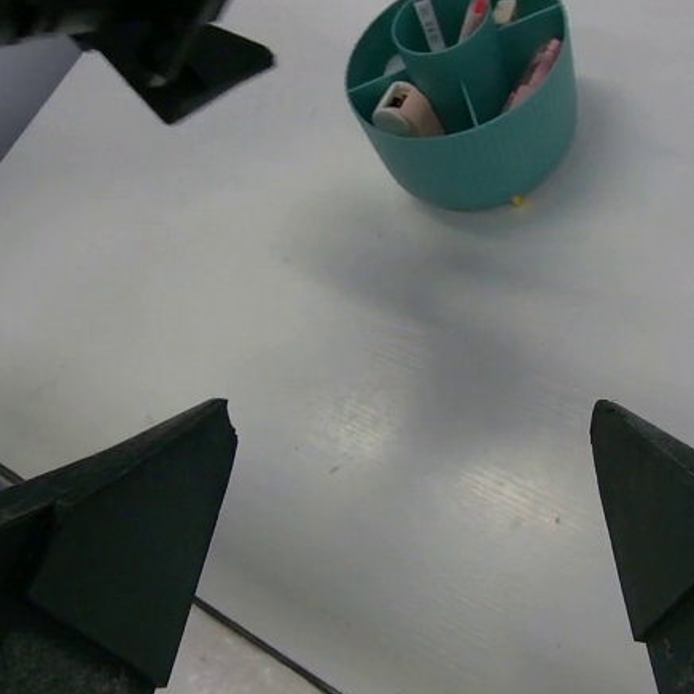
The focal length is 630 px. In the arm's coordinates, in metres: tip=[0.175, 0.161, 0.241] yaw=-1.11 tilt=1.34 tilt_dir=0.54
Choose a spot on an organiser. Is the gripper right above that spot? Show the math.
Organiser: pixel (492, 155)
Where the gripper would land: (562, 546)
Offset right in the image ≈ -0.013 m
Offset up in the image ≈ 0.223 m
Image right, in the arm's axes = (cos(yaw), sin(yaw)) = (cos(-1.11), sin(-1.11)) = (0.445, -0.896)
Image up, in the arm's axes = (-sin(yaw), cos(yaw)) = (0.896, 0.445)
Move = offset right * image right + offset up * image up = -0.013 * (0.445, -0.896) + 0.223 * (0.896, 0.445) = (0.194, 0.111) m
Target = tip + move = (0.175, 0.161) + (0.194, 0.111) = (0.369, 0.272) m
Length of the move = sqrt(0.194^2 + 0.111^2) = 0.224 m
Lined up (within 0.02 m)? 0.224 >= 0.02, so no
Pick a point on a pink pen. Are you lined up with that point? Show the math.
Pink pen: pixel (475, 3)
Where the gripper would land: (562, 546)
Offset right in the image ≈ -0.007 m
Offset up in the image ≈ 0.294 m
Image right, in the arm's axes = (cos(yaw), sin(yaw)) = (cos(-1.11), sin(-1.11)) = (0.445, -0.896)
Image up, in the arm's axes = (-sin(yaw), cos(yaw)) = (0.896, 0.445)
Move = offset right * image right + offset up * image up = -0.007 * (0.445, -0.896) + 0.294 * (0.896, 0.445) = (0.260, 0.137) m
Target = tip + move = (0.175, 0.161) + (0.260, 0.137) = (0.435, 0.298) m
Length of the move = sqrt(0.260^2 + 0.137^2) = 0.294 m
Lined up (within 0.02 m)? 0.294 >= 0.02, so no
